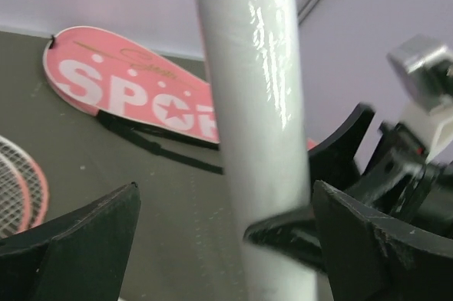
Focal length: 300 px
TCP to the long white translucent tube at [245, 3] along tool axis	4 inches
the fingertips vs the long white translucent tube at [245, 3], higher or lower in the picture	lower
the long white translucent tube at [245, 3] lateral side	right
